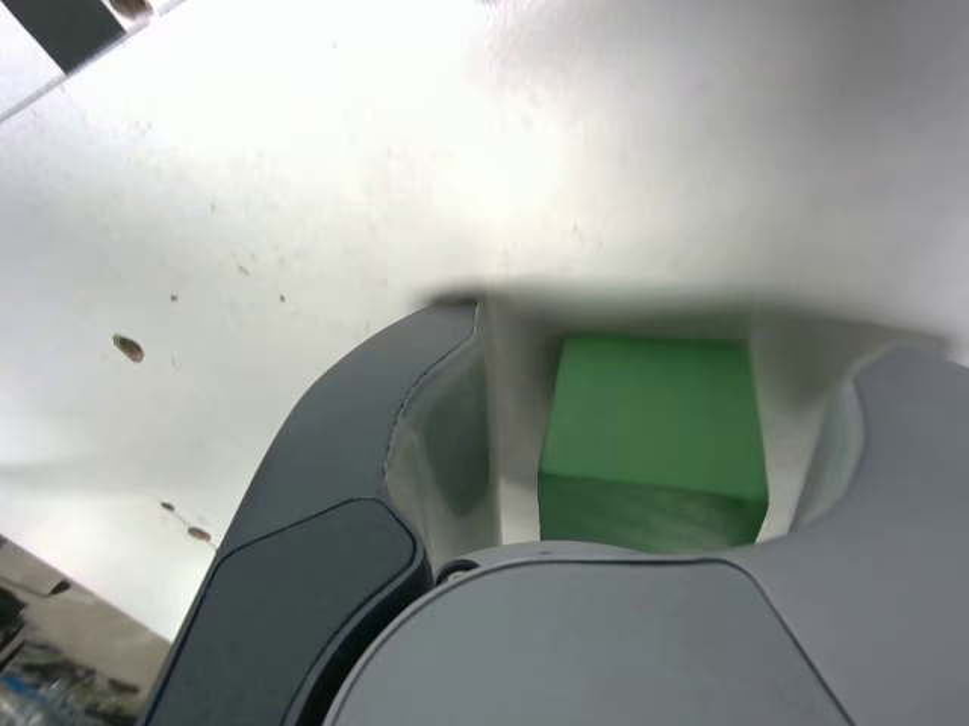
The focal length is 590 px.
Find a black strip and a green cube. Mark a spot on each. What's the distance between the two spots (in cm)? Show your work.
Black strip: pixel (71, 29), depth ≈ 11.1 cm
Green cube: pixel (651, 468), depth ≈ 10.4 cm
Difference in the image plane ≈ 13.5 cm
Depth difference = 11.1 − 10.4 = 0.7 cm
Total distance = √(difference in the image plane² + depth difference²) = √(13.5² + 0.7²) = 13.5 cm
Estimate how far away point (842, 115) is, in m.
0.09
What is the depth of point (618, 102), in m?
0.10
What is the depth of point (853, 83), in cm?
8.8
